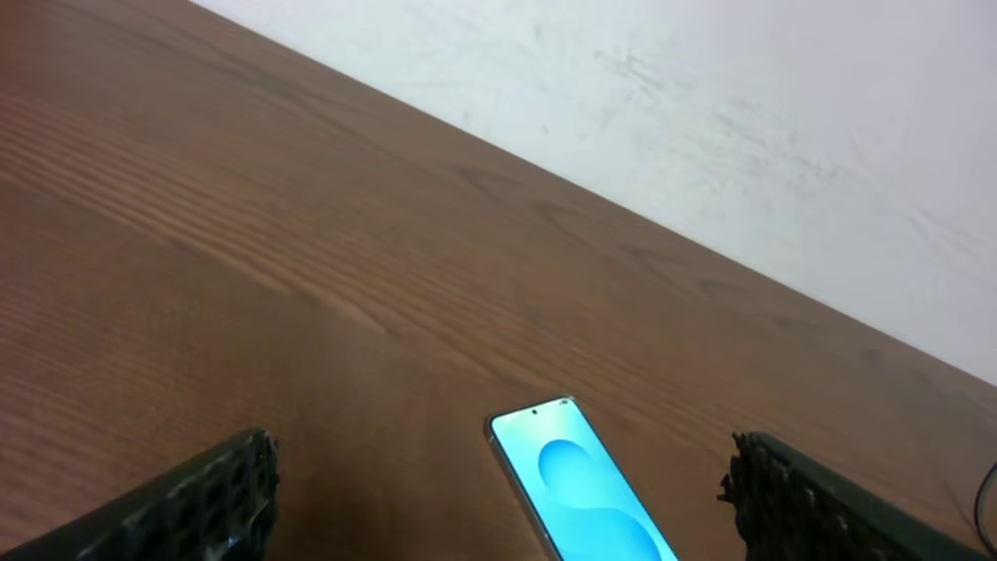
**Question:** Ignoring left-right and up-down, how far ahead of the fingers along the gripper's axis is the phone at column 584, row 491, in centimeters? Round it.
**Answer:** around 13 cm

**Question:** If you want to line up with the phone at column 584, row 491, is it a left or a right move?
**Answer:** right

